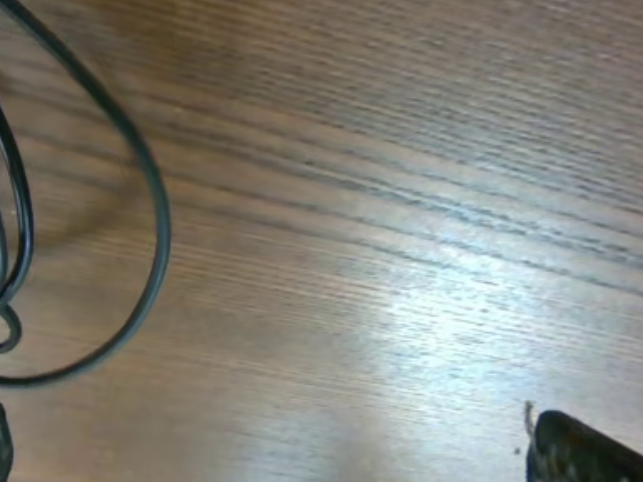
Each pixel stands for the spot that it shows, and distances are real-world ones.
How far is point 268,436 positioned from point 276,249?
101 millimetres

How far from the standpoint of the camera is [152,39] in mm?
133

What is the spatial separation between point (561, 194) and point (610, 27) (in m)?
0.048

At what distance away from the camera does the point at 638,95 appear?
0.493ft

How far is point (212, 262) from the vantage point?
176 mm

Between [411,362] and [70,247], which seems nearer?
[70,247]

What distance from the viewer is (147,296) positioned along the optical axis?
182mm

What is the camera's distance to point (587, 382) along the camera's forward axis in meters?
0.221

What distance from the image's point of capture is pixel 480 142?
15.6 centimetres

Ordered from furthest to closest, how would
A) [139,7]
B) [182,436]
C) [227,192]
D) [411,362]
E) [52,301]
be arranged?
[182,436], [411,362], [52,301], [227,192], [139,7]

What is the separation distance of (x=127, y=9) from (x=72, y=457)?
20.1cm

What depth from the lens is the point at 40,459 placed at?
9.34 inches

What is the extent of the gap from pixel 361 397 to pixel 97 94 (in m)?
0.150

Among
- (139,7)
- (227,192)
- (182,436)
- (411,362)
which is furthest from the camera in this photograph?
(182,436)

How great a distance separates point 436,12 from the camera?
134 mm

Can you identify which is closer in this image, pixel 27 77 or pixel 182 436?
pixel 27 77

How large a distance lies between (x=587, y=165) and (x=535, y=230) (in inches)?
0.97

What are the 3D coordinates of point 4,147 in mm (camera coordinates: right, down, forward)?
(-90, -27, 145)

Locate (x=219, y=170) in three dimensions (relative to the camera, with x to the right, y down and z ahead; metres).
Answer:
(-0.030, -0.020, 0.156)

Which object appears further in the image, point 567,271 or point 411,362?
point 411,362

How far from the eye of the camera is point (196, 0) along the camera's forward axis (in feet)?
0.421

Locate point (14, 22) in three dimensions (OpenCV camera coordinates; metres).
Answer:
(-0.077, -0.055, 0.128)

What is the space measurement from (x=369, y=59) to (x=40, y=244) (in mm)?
117
